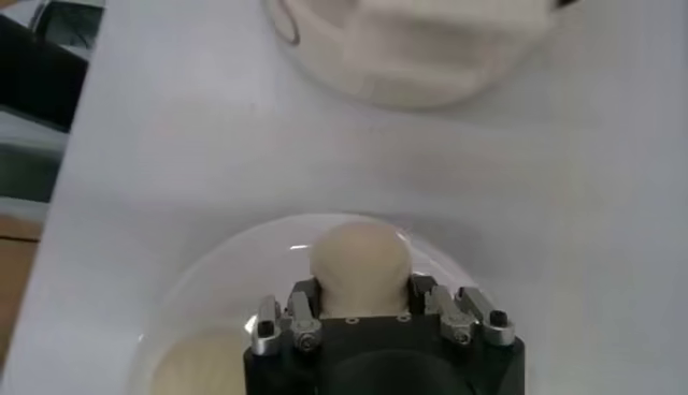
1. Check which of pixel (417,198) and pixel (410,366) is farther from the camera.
That's pixel (417,198).
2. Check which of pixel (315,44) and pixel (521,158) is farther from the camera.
That's pixel (521,158).
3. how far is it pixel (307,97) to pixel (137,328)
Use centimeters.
Roughly 25.4 centimetres.
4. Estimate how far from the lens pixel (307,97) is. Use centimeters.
Approximately 34.1 centimetres.
